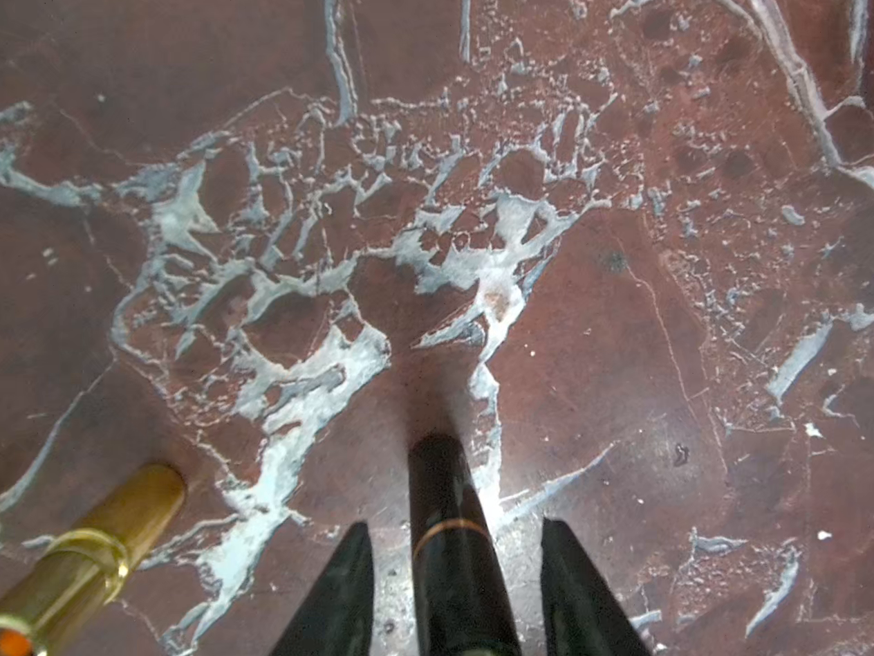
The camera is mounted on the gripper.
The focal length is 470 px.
1. What lateral correction lines the TCP up with the smooth gold tube at (12, 643)? Write numbers in words.
Left by ninety-one millimetres.
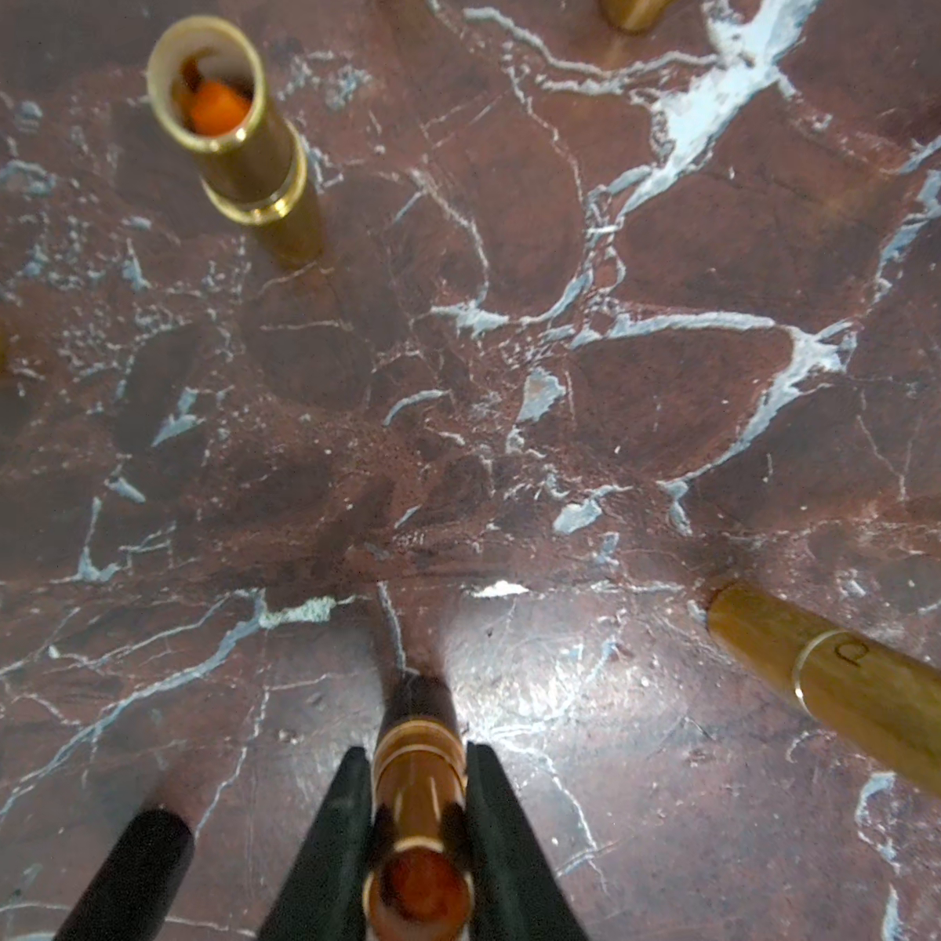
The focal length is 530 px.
2. What lateral correction lines the TCP up with the gold cap at (938, 730)? Write numbers in words.
Right by eighty-four millimetres.
